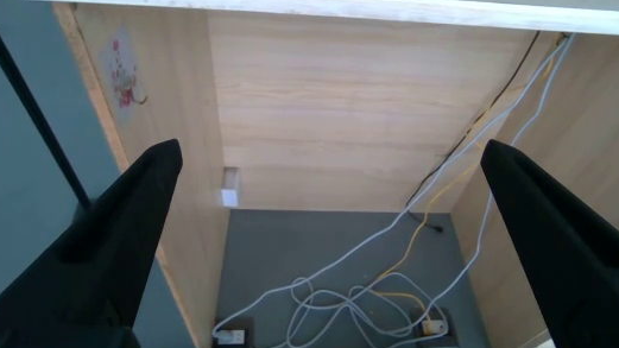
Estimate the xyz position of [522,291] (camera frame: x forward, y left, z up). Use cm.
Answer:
(98.9, -51.8, -28.5)

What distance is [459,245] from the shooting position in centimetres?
128.2

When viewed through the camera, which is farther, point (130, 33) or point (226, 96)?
point (226, 96)

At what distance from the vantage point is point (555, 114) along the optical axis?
2.896 feet

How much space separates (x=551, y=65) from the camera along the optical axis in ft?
2.883

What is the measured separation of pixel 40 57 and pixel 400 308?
172.1 cm

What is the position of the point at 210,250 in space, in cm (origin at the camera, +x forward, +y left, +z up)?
(96.1, 23.2, -18.1)

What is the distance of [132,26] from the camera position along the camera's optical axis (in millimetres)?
386

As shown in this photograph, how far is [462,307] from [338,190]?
48.9 cm

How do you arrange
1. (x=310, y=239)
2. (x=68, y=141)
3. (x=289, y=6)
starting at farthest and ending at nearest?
1. (x=68, y=141)
2. (x=310, y=239)
3. (x=289, y=6)

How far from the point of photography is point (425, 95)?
975 mm

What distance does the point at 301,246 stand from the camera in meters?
1.239

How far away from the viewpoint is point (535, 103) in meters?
0.939

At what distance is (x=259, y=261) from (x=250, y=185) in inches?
8.92

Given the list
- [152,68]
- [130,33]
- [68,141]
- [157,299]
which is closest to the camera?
[130,33]

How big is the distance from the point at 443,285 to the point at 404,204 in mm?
271

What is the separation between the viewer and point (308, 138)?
1.068m

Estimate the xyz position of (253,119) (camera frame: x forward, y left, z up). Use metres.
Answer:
(1.010, 0.138, 0.137)

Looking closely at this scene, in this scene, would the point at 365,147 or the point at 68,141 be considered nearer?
the point at 365,147

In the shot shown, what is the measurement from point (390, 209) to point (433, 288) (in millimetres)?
275

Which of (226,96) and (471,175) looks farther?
(471,175)

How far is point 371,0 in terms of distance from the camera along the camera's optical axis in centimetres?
25.1

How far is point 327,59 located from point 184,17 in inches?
14.17
